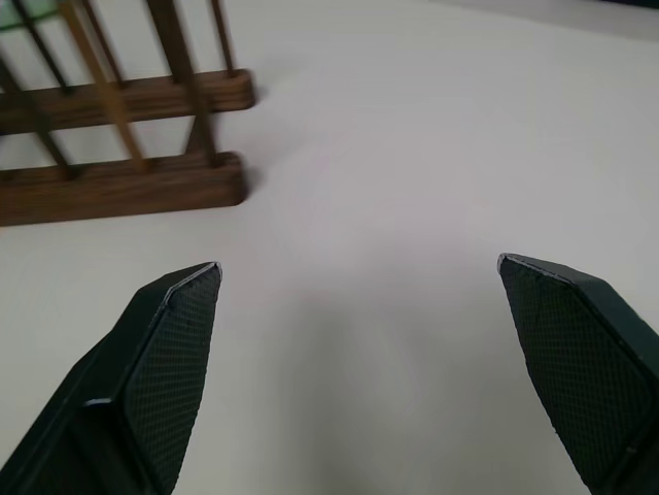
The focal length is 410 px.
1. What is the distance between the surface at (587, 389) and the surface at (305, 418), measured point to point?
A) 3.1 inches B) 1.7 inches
A
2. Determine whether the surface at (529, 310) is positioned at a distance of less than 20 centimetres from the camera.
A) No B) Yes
B
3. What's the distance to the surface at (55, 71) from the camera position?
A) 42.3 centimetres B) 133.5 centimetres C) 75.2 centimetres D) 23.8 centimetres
D
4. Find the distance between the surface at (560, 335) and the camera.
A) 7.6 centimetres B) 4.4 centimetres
A
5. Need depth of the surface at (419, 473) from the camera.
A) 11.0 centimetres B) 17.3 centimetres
A
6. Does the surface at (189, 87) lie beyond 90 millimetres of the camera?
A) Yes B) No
A
